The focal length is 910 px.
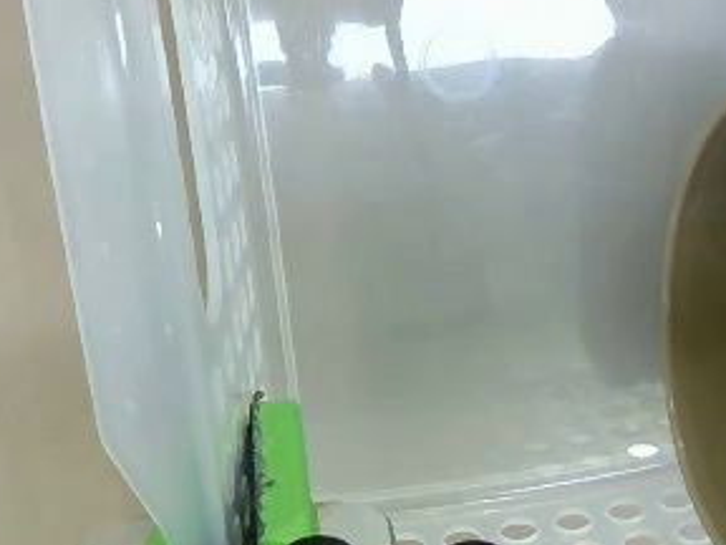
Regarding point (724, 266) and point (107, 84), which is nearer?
point (107, 84)

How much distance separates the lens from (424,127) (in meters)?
0.19

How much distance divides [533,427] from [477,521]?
0.082 feet

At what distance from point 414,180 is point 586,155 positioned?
37 mm

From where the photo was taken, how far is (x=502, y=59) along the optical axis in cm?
18.5

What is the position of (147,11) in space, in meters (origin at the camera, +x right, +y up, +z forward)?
(-0.023, 0.029, 0.095)

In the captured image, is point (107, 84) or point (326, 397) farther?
point (326, 397)

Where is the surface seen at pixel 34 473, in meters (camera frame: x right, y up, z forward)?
(-0.081, -0.052, 0.216)

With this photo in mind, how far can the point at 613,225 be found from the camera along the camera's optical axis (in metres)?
0.20

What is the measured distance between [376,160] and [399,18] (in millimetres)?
30

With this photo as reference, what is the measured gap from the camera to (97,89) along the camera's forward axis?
91mm

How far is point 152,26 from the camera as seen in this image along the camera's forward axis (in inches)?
3.77

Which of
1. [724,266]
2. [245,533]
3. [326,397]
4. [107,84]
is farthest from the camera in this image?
[326,397]

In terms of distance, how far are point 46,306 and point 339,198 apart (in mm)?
73

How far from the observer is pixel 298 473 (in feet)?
0.41

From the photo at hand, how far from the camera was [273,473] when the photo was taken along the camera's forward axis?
0.12 m

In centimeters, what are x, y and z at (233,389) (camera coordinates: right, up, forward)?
(-1.9, -1.8, 13.4)

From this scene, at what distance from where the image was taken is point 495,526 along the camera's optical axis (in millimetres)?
208

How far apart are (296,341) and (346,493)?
0.133 feet

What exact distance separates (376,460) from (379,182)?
0.216 ft

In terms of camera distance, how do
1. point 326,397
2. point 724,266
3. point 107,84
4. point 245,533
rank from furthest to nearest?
point 326,397 → point 724,266 → point 245,533 → point 107,84

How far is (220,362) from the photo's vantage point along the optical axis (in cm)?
12.7
